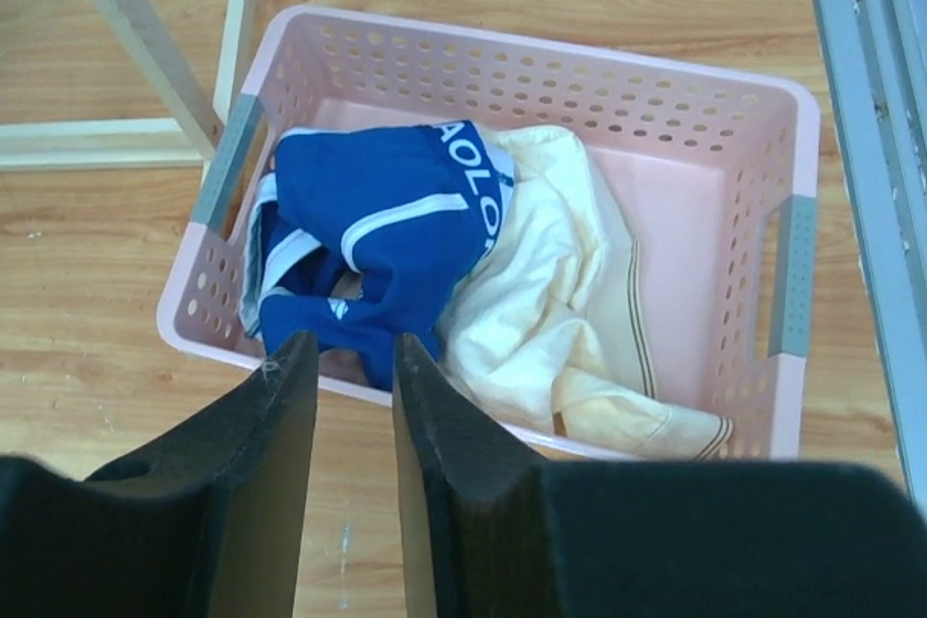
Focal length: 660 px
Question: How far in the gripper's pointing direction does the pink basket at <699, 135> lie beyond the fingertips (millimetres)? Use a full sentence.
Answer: Ignoring sideways offset, the pink basket at <699, 135> is ahead of the fingertips along the gripper's pointing direction by 221 millimetres.

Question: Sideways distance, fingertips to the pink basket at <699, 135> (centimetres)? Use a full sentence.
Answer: Measured left/right from the fingertips, the pink basket at <699, 135> sits 19.0 centimetres right.

